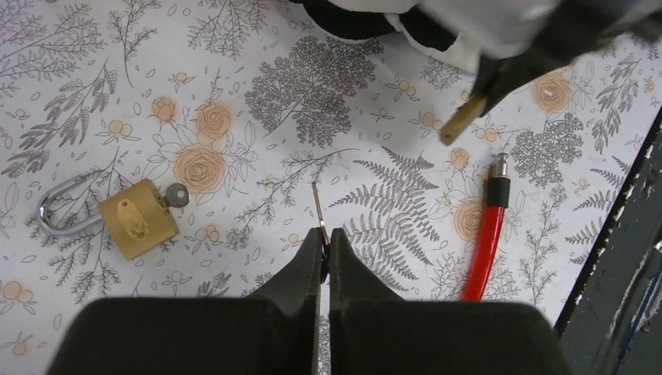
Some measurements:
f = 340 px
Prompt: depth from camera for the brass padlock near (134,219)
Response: 24.1 centimeters.

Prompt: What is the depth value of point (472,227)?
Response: 29.5 centimeters.

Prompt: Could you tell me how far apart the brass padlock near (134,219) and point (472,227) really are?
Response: 27.2 centimeters.

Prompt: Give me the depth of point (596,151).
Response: 31.8 centimeters.

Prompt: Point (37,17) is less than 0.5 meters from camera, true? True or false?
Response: True.

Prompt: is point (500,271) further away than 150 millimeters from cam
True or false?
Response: True.

